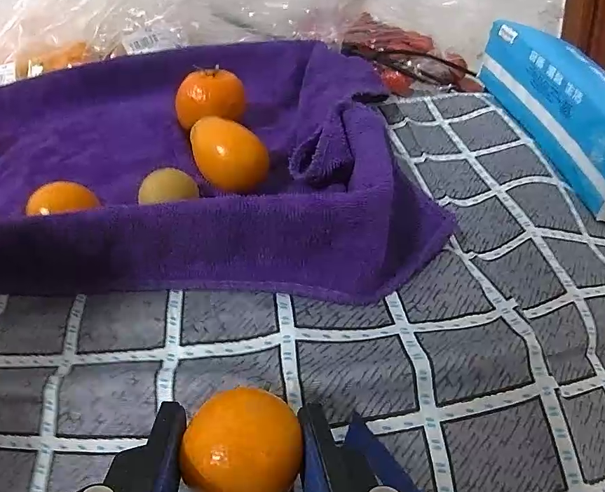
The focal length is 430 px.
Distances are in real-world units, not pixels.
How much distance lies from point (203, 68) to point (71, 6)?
179mm

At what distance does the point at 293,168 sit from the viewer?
20.6cm

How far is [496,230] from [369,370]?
0.105 meters

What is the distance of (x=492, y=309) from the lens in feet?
0.510

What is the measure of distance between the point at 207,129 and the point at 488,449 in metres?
0.178

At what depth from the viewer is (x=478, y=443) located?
4.58 inches

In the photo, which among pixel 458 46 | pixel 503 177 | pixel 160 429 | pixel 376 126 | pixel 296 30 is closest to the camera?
pixel 160 429

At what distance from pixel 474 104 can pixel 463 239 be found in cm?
13.7

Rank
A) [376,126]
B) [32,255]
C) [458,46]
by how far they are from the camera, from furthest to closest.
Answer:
[458,46], [376,126], [32,255]

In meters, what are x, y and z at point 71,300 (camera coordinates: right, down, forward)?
(-0.096, 0.021, 0.162)

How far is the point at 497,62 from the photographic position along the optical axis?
0.273 meters

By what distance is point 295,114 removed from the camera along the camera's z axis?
10.57 inches

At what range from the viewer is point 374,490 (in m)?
0.076

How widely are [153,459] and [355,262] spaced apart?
10.0cm

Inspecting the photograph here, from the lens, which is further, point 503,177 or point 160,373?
point 503,177

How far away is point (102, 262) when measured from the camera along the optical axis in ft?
0.513

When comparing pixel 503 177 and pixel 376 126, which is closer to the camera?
pixel 376 126

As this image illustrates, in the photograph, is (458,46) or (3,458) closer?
(3,458)

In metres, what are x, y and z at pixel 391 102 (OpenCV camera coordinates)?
(0.064, -0.102, 0.291)

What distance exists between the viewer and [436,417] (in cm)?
12.3

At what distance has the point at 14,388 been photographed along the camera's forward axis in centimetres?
12.9

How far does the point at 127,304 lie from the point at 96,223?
0.035 meters

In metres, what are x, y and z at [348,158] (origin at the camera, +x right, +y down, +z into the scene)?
(0.020, -0.038, 0.187)
